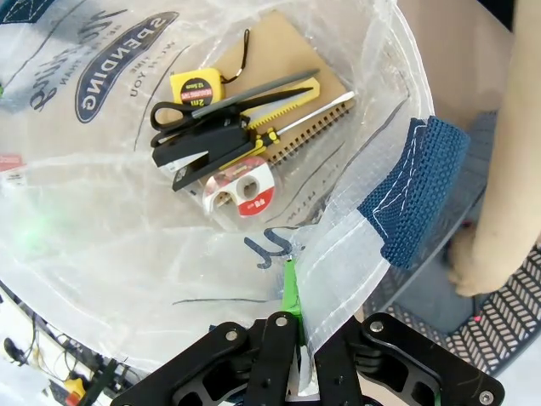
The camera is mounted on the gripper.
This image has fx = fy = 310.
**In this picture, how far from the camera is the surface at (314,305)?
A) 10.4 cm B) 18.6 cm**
A

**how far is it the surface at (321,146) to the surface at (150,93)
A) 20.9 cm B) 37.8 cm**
A

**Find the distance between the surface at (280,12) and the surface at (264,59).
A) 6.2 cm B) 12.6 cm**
A

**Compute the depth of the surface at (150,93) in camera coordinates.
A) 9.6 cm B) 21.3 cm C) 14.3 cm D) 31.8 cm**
D

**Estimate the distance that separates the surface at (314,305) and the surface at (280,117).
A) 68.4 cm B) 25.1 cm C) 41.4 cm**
B

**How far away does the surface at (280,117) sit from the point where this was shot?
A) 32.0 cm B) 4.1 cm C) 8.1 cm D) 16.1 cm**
A

